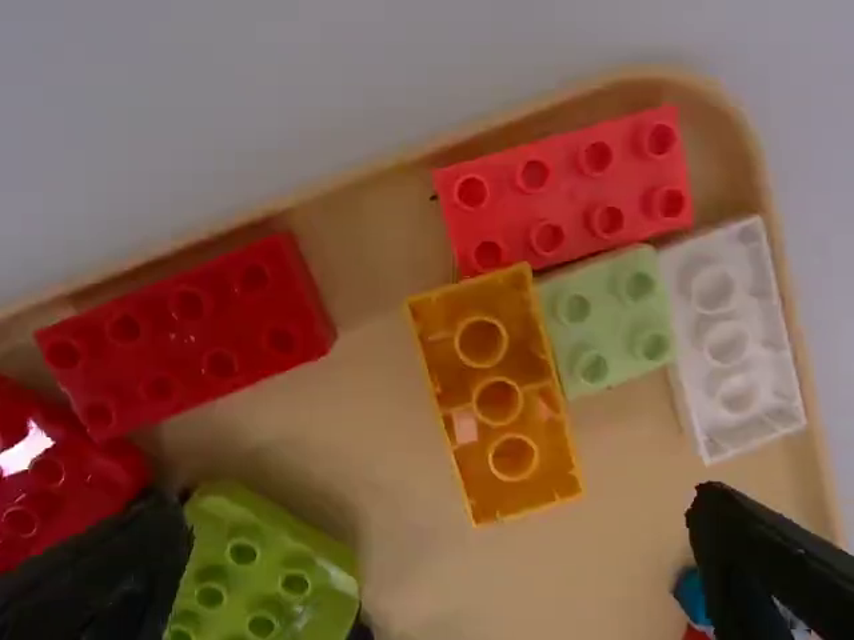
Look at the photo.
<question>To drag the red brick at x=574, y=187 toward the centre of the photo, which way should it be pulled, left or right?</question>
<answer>Left.</answer>
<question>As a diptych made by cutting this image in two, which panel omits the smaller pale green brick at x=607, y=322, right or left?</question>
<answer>Left.</answer>
